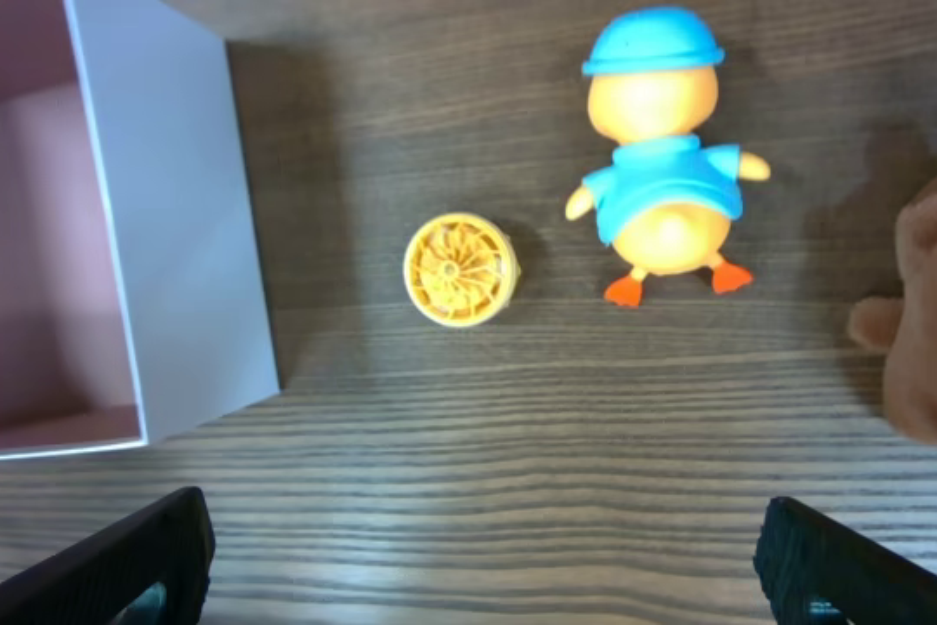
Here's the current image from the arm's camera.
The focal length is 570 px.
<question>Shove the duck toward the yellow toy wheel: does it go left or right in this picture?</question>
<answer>Left.</answer>
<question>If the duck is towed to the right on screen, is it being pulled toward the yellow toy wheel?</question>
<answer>No.</answer>
